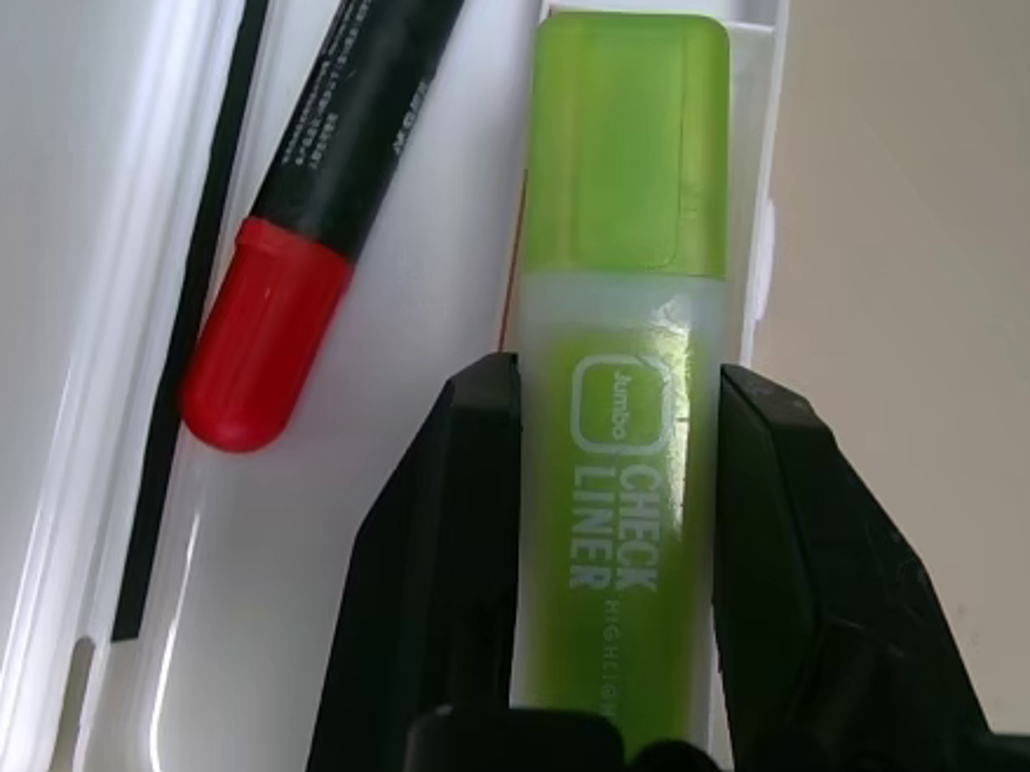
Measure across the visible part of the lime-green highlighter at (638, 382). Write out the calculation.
True size ≈ 2.3 cm
Edges: (522, 377), (716, 387)
Apparent size = √((716 − 522)² + (387 − 377)²) = 194 px
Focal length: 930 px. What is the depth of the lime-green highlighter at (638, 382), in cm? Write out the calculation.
Depth = focal length × true size ÷ apparent size = 930 × 2.3 ÷ 194 = 11.0 cm
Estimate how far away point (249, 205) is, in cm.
14.6
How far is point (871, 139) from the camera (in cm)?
15.3
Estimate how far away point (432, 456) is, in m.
0.094
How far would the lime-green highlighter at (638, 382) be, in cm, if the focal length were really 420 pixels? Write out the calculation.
Depth = focal length × true size ÷ apparent size = 420 × 2.3 ÷ 194 = 5.0 cm
